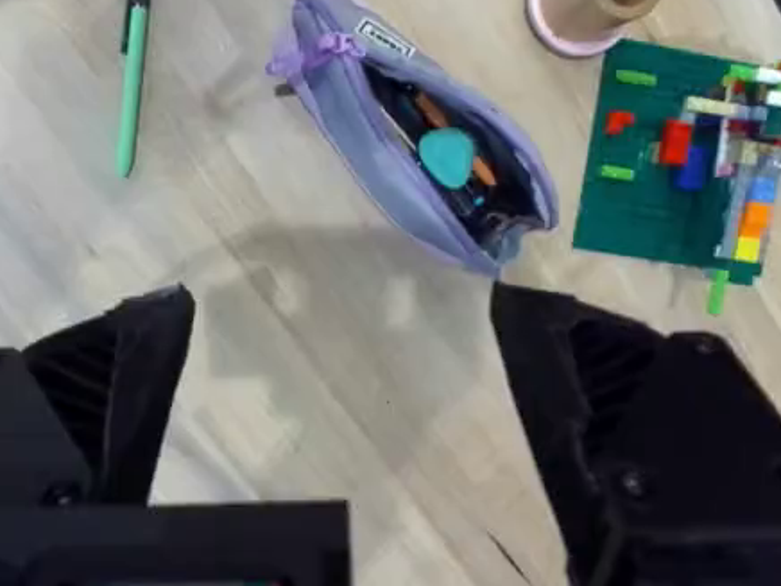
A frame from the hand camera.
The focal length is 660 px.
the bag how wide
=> Close to 8.0 cm.
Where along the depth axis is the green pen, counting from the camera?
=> Depth: 43.8 cm.
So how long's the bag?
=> 21.5 cm or so.
